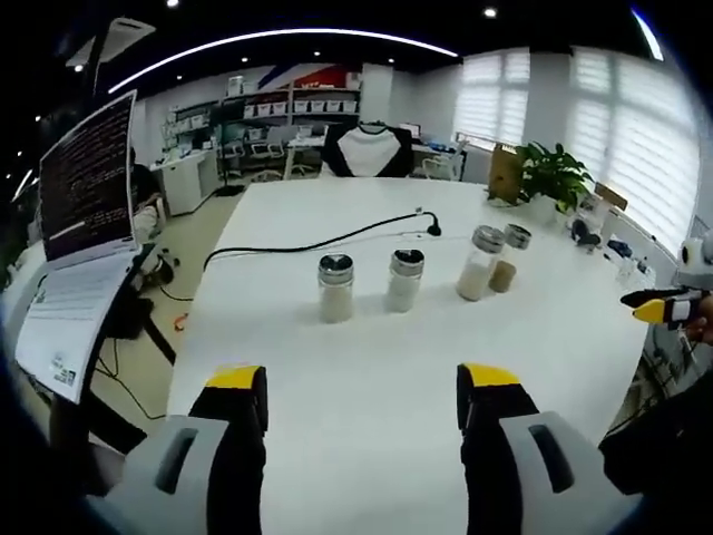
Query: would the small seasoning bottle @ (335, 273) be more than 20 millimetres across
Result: Yes.
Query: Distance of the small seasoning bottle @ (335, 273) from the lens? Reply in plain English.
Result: 280 millimetres, roughly.
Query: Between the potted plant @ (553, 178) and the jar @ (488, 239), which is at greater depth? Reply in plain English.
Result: It would be the potted plant.
